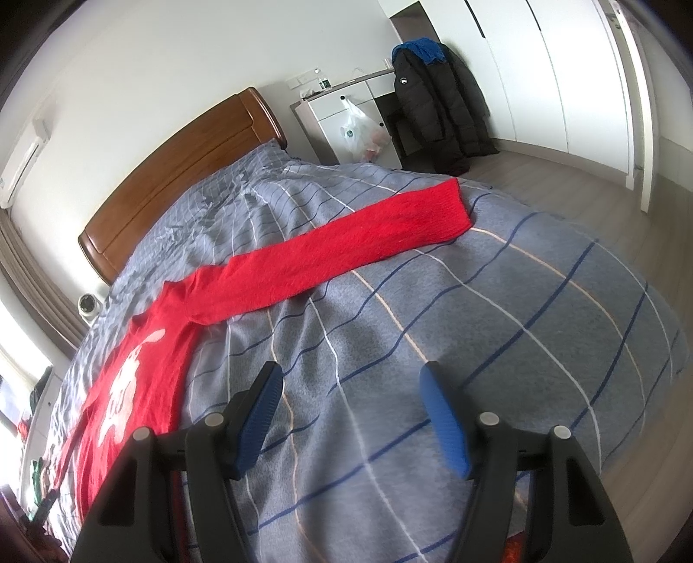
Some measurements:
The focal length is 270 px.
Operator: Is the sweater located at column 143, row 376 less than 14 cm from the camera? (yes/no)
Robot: No.
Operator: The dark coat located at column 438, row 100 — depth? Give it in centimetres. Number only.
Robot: 123.1
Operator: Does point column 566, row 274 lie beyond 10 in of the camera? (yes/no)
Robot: No.
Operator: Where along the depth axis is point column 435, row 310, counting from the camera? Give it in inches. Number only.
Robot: 5.5
